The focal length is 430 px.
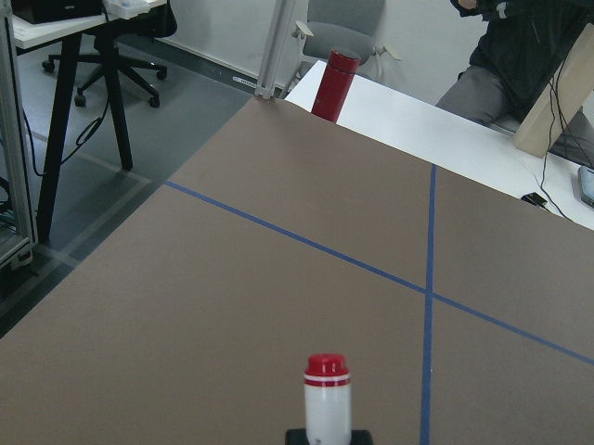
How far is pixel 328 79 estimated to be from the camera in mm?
927

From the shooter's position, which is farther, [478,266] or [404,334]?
[478,266]

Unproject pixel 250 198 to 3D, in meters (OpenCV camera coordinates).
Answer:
(-0.070, -0.038, 0.641)

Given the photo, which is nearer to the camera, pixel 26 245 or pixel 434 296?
pixel 434 296

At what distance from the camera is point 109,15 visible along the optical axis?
1293 mm

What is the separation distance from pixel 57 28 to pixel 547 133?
58.68 inches

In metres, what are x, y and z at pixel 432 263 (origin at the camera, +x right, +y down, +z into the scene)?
(0.203, 0.060, 0.650)

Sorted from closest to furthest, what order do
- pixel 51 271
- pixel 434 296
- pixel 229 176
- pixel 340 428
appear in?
pixel 340 428
pixel 434 296
pixel 229 176
pixel 51 271

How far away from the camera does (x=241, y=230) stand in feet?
1.921

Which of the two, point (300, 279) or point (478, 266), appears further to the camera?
point (478, 266)

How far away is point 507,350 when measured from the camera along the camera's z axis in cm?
55.7

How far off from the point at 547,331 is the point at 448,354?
18.8cm

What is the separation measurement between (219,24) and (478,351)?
8.697 feet

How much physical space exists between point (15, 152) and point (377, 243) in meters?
1.046

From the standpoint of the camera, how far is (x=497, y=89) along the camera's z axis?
5.345 ft

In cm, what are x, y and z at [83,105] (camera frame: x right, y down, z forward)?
(-111.0, -62.2, 224.1)

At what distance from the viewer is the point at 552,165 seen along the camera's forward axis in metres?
1.405

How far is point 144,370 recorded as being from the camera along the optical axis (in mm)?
403

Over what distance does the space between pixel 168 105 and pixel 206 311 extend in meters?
2.230

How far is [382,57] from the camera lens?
253.6 cm

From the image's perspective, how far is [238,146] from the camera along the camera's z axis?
742 millimetres

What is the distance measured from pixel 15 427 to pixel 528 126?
5.079 ft

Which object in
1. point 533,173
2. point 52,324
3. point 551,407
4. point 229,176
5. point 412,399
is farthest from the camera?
point 533,173
